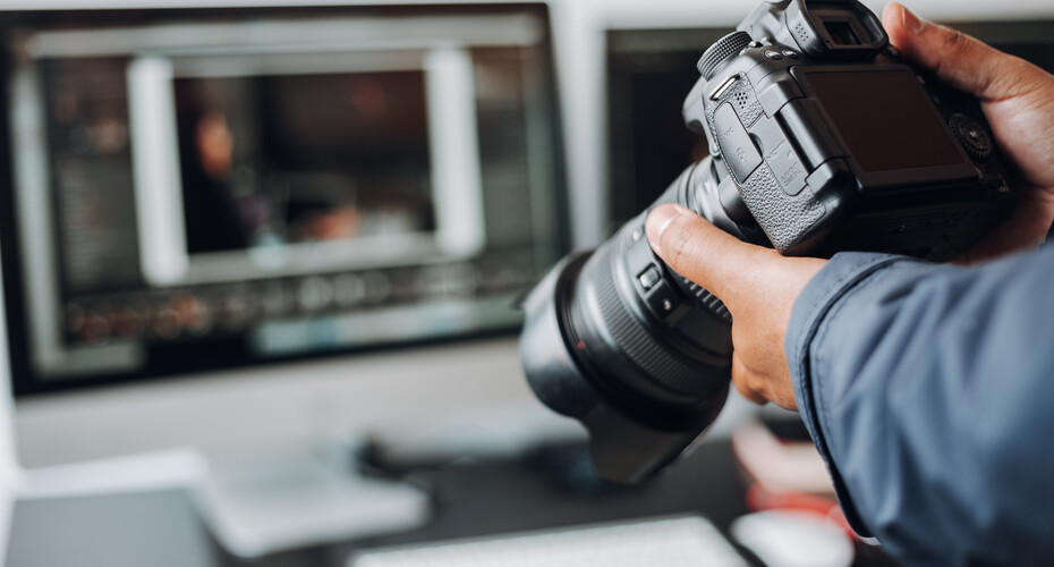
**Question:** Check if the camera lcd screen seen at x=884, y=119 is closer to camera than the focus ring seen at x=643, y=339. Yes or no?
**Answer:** Yes

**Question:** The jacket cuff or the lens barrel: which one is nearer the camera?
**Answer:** The jacket cuff

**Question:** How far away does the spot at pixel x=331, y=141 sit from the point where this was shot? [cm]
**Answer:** 86.9 cm

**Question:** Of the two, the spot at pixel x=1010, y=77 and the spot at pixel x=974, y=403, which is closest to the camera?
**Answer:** The spot at pixel x=974, y=403

